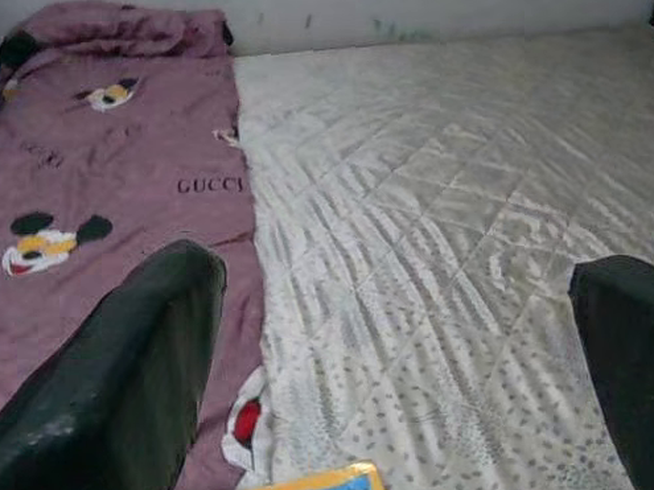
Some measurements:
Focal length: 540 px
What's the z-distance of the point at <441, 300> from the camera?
62.8 centimeters or so.

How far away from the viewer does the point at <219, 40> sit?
120.9 centimeters.

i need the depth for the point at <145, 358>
Roughly 6.7 centimeters from the viewpoint.

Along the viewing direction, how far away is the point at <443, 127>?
The depth is 99.8 centimeters.

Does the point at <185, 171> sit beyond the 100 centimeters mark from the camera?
no

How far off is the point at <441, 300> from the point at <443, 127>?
Just about 47.5 centimeters.

